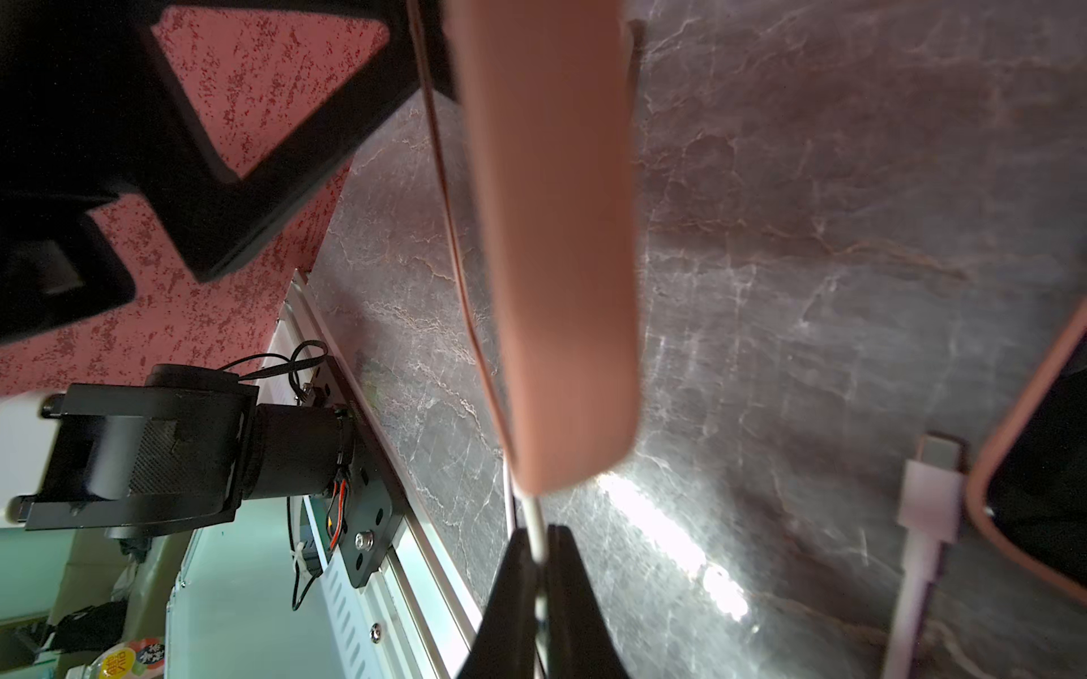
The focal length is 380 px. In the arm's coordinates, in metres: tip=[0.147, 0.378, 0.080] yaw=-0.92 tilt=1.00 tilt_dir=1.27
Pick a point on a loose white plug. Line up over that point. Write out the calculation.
Loose white plug: at (932, 488)
Going straight down, the gripper lands at: (661, 520)
Error right in the picture ~ 0.076 m
Error up in the picture ~ 0.015 m
Picture right, in the arm's axes = (cos(yaw), sin(yaw)) = (cos(-0.92), sin(-0.92)) = (0.606, -0.796)
Picture up, in the arm's axes = (-sin(yaw), cos(yaw)) = (0.796, 0.606)
Move = error right * picture right + error up * picture up = 0.076 * (0.606, -0.796) + 0.015 * (0.796, 0.606) = (0.058, -0.051) m
Target = tip + move = (0.147, 0.378) + (0.058, -0.051) = (0.205, 0.327) m
Distance to move = sqrt(0.058**2 + (-0.051)**2) = 0.077 m
Already lined up (within 0.02 m)? 0.077 >= 0.02, so no
